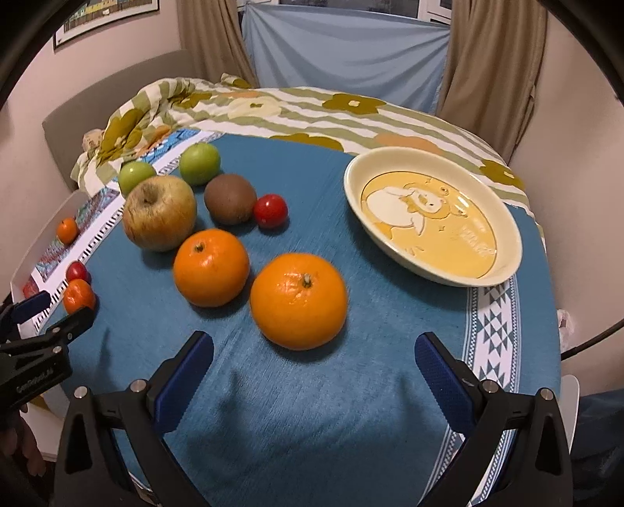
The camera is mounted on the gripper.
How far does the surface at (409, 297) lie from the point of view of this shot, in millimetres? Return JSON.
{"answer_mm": 178}
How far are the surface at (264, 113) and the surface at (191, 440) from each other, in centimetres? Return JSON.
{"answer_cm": 105.1}
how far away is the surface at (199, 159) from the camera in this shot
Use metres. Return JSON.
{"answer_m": 0.226}
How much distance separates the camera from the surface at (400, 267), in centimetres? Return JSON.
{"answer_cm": 19.4}
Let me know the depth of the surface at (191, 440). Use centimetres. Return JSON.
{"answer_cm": 11.1}
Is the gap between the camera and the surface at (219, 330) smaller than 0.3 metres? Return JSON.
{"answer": true}
